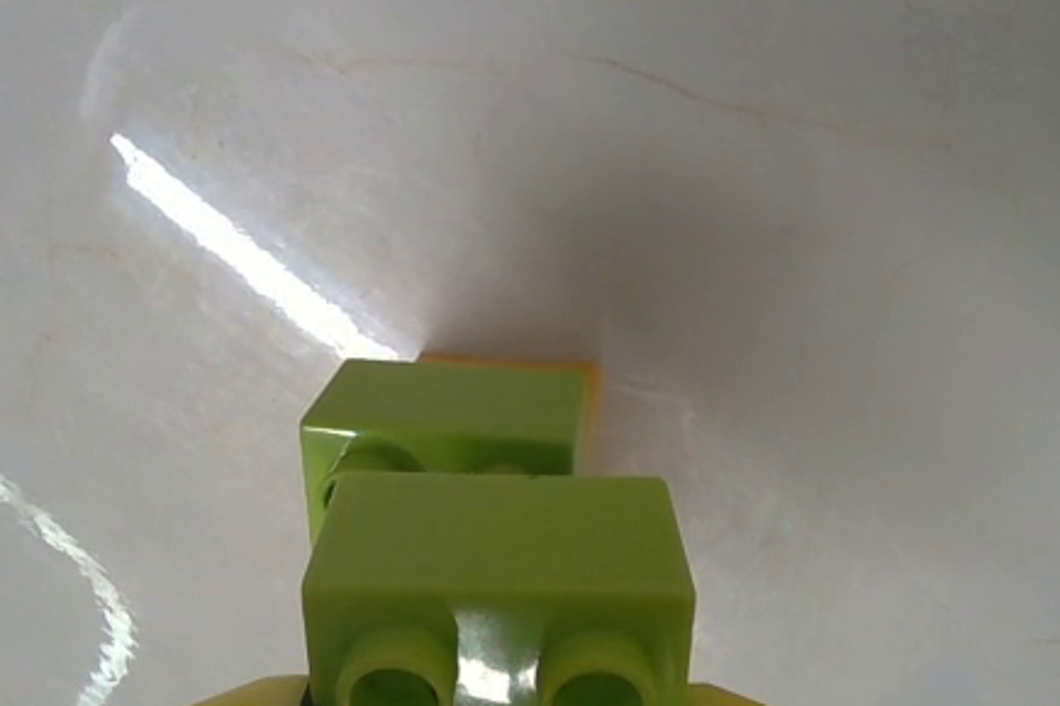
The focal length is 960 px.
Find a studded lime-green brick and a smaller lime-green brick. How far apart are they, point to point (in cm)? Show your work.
Studded lime-green brick: pixel (498, 639), depth ≈ 7.8 cm
Smaller lime-green brick: pixel (444, 427), depth ≈ 11.5 cm
Offset across the image ≈ 1.7 cm
Depth offset = 11.5 − 7.8 = 3.7 cm
Distance = √(offset across the image² + depth offset²) = √(1.7² + 3.7²) = 4.1 cm
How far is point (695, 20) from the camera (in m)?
0.14
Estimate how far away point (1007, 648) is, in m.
0.17
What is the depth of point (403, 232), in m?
0.16
